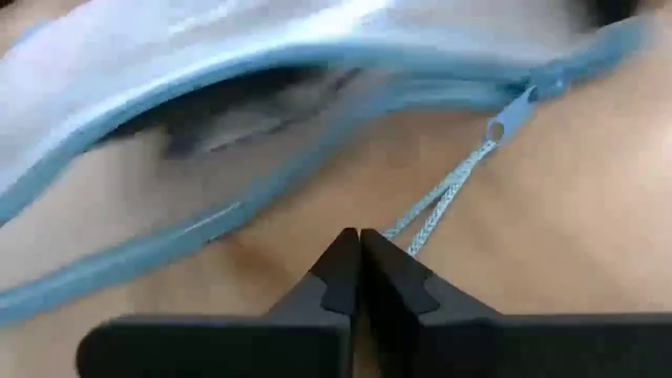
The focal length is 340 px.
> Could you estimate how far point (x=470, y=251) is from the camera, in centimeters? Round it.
10 centimeters
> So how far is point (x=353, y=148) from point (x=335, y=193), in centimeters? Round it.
2 centimeters
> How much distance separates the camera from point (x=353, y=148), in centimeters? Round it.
13 centimeters
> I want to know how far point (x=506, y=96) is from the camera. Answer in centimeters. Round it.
12 centimeters
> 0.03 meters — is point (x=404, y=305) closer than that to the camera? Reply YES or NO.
NO
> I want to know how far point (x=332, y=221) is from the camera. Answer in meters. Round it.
0.12 meters
